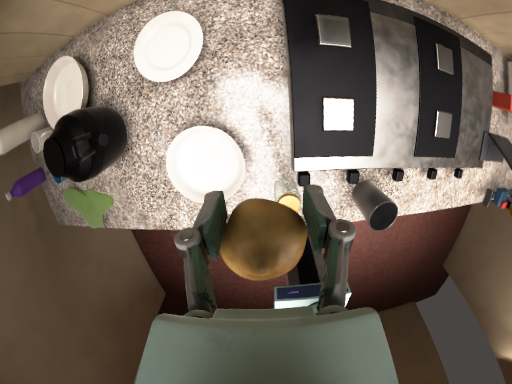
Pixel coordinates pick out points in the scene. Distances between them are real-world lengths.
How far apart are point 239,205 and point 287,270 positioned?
6.0cm

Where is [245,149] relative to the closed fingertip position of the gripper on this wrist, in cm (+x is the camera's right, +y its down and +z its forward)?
(-3.6, -13.5, 42.9)

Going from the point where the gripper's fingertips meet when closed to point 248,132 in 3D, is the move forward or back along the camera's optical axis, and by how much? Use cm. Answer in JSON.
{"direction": "forward", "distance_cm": 40.7}

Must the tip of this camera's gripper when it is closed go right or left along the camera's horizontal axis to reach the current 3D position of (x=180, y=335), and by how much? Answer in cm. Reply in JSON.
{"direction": "left", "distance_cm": 2.7}

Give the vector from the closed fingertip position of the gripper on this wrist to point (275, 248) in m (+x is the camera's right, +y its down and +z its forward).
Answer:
(0.007, 0.022, -0.012)

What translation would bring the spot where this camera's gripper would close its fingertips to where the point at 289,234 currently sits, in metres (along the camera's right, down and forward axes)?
(0.016, 0.014, -0.010)

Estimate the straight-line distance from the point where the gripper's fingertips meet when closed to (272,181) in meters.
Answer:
0.476

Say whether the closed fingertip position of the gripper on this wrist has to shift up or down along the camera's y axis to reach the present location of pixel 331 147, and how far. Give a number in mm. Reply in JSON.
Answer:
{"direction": "up", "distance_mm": 131}

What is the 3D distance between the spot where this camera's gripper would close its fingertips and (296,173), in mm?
476

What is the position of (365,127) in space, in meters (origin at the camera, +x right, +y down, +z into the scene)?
(0.294, -0.173, 0.467)

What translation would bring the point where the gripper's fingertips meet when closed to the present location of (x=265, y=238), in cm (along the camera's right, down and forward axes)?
(0.0, 1.5, -1.3)

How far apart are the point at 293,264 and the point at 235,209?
2.30 inches

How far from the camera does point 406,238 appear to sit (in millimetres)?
1840

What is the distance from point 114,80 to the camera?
0.462 m

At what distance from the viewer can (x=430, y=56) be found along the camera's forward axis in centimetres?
33.9

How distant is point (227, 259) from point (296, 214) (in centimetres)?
5.7

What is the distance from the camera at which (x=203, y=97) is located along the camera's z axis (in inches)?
19.65

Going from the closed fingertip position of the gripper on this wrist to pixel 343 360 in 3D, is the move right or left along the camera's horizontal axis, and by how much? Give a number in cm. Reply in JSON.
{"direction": "right", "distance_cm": 1.6}

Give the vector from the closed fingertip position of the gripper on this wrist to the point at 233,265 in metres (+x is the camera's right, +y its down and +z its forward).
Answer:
(-0.021, 0.038, -0.002)

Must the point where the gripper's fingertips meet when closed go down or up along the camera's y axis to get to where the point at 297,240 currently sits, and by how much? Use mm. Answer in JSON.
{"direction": "down", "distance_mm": 19}
